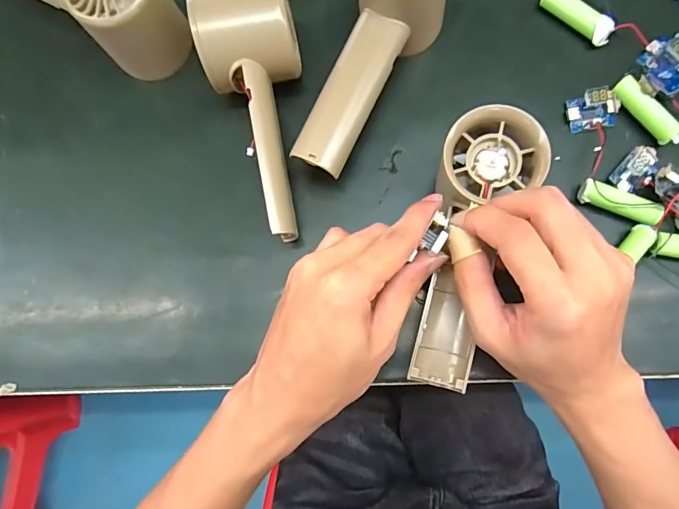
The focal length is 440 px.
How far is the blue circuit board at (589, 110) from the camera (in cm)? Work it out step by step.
Endpoints: (565, 115), (619, 103)
Physical size ≈ 3.6 cm
Size in pixels = √((619 - 565)² + (115 - 103)²) = 55 px
Depth = focal length × physical size / size in pixels = 440 × 3.6 / 55 = 28.8 cm
